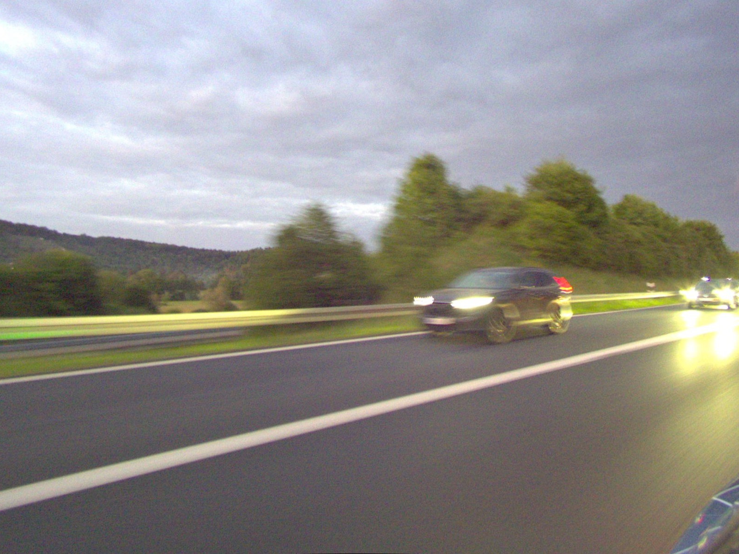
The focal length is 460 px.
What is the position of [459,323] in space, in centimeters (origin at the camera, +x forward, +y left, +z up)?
(982, -190, -96)

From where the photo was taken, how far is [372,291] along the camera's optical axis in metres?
36.5

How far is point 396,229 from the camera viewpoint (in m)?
26.7

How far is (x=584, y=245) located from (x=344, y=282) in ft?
61.7

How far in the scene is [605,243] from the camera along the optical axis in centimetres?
3749

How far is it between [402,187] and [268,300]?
648 inches

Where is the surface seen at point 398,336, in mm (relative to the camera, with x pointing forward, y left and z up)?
(10764, -666, -1341)

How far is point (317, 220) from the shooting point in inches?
1265

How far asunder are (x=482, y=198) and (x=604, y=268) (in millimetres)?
11694

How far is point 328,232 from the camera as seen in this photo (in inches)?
1237

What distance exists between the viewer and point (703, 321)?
1500 centimetres

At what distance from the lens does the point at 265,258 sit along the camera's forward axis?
2904 centimetres

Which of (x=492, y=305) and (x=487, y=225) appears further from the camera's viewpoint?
(x=487, y=225)

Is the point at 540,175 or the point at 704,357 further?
the point at 540,175

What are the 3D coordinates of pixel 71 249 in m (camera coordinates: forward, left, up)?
(58.50, 38.68, 3.36)

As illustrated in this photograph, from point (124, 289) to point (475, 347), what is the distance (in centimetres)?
7974

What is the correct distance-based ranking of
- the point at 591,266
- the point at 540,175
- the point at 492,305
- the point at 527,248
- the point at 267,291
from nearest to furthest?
the point at 492,305, the point at 267,291, the point at 527,248, the point at 591,266, the point at 540,175

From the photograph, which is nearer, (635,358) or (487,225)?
(635,358)

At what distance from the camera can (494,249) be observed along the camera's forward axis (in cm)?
3226

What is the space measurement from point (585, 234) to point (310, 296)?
22.3m

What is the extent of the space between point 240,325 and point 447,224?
101 ft

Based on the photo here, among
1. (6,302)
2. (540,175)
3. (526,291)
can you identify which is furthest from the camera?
(6,302)

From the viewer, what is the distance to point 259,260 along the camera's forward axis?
96.8 feet
